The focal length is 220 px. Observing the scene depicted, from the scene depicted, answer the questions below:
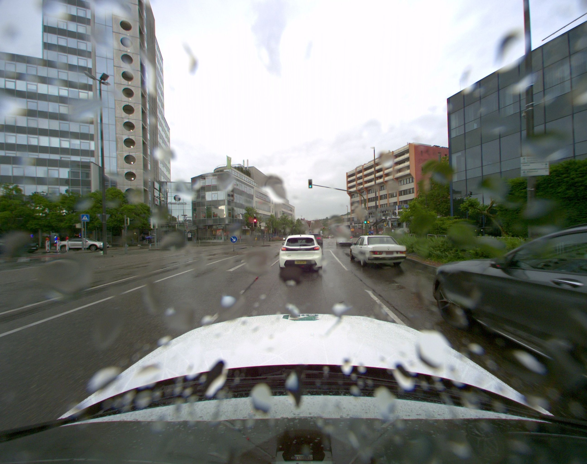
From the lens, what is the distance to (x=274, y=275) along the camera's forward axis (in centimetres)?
779

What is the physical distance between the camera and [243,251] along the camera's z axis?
56.1ft

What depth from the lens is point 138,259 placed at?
13722mm

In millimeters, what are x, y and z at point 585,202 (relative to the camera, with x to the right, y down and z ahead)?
(10658, -1030, 8127)

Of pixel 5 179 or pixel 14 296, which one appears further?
pixel 5 179

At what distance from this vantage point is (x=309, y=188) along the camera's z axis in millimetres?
23415

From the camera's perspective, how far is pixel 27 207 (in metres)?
35.9

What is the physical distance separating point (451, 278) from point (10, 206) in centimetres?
5987

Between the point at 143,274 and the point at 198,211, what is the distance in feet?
197

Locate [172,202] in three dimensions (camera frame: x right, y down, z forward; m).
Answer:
(-33.94, -7.50, 59.33)

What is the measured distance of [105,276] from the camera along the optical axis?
8129 millimetres

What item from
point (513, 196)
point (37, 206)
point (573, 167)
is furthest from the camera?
point (37, 206)

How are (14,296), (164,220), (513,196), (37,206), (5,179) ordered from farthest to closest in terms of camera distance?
(164,220)
(5,179)
(37,206)
(513,196)
(14,296)

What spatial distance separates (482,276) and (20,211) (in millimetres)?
55910

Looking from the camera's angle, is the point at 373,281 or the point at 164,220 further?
the point at 164,220

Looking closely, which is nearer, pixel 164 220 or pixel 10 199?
pixel 10 199

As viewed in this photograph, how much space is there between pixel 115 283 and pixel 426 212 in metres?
26.8

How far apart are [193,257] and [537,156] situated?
1666cm

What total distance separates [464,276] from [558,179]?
1015 cm

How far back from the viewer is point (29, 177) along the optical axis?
40.9 m

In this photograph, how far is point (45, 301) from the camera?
501cm

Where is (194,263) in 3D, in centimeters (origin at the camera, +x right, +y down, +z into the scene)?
(-512, 163, 1096)

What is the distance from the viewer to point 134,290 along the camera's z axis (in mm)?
5912
